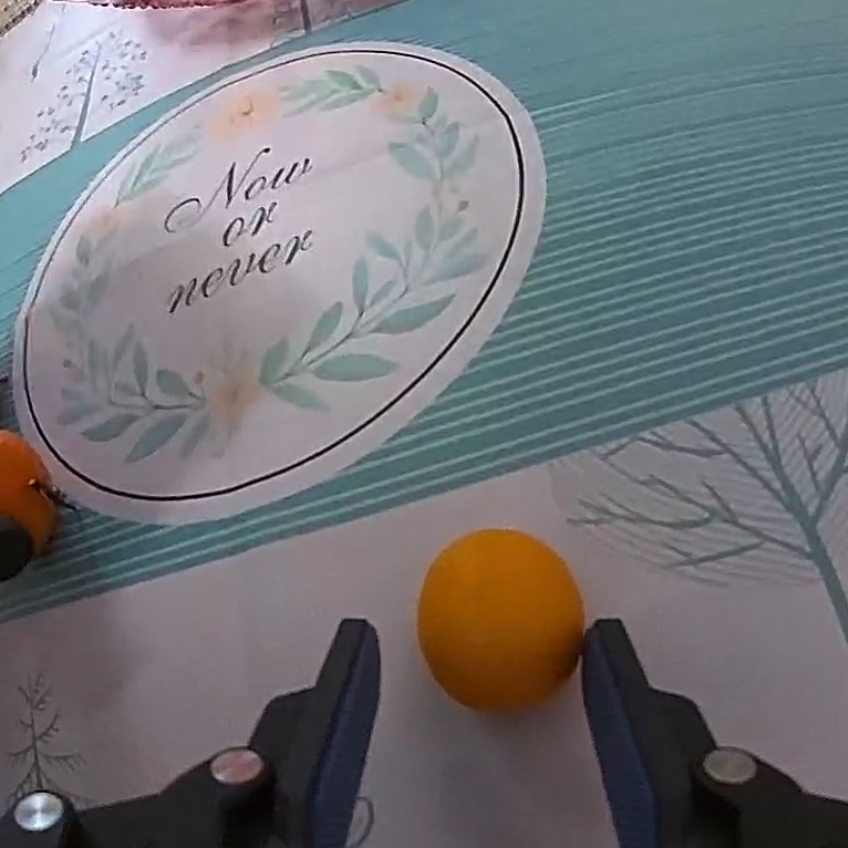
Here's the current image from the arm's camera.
Input: How far should the jaws open to grab the smaller yellow-orange citrus at <498, 610> (mm)? Format: JSON
Output: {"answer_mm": 30}
Input: From where this photo was taken, how far away is the smaller yellow-orange citrus at <498, 610> (mm)? Format: JSON
Output: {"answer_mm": 116}
